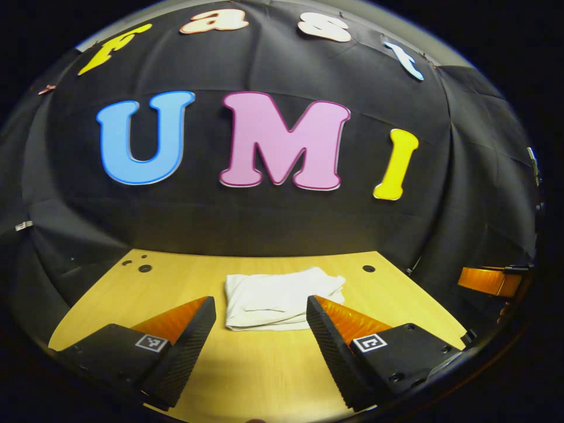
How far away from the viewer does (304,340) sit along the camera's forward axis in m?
0.34

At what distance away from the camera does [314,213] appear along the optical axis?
0.62 metres

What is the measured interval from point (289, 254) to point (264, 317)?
33.1cm

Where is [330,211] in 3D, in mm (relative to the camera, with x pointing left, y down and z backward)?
(-165, 1, -623)

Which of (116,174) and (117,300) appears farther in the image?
(116,174)

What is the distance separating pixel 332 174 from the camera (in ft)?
1.81

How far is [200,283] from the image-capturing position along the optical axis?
1.723 feet

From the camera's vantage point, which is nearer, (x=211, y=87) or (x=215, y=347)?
(x=215, y=347)

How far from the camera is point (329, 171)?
0.54 m

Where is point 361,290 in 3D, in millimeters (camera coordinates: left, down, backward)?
(-279, 303, -556)

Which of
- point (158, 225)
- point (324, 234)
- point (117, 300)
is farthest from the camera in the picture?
point (324, 234)

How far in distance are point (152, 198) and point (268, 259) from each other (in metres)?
0.50

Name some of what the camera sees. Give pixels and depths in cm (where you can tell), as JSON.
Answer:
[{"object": "white trousers", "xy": [279, 296], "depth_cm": 49.8}, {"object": "wooden table", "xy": [250, 369]}]

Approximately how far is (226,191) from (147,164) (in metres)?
0.26

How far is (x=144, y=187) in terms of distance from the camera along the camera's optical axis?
0.46 meters

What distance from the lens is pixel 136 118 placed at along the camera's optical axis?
35.4cm

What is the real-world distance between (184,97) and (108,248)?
29.75 inches

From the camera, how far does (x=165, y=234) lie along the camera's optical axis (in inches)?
22.88
